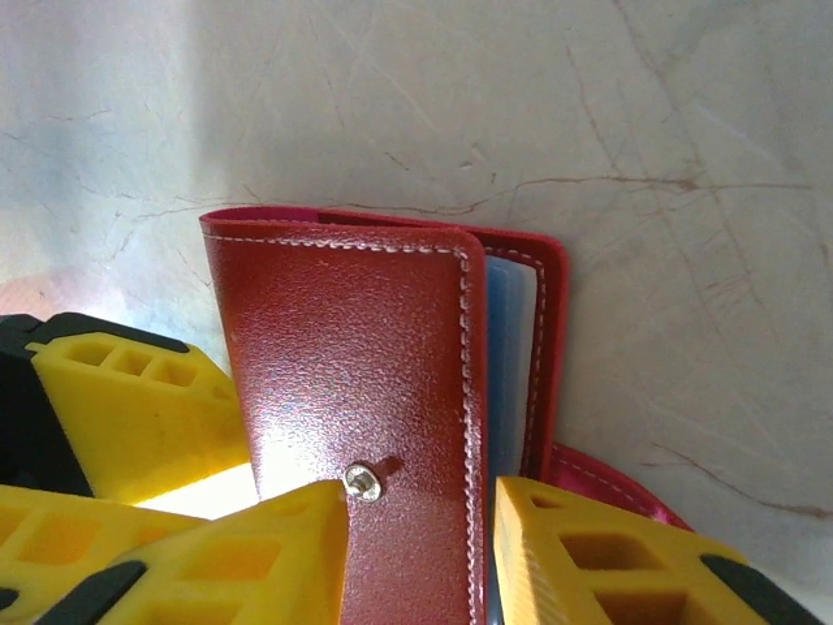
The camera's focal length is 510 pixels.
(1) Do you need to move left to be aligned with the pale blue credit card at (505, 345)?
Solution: No
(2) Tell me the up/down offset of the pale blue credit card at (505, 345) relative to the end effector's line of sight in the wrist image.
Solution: 3 cm up
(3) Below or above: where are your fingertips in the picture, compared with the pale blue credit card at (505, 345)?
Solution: Below
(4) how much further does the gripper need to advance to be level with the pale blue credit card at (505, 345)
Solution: 1 cm
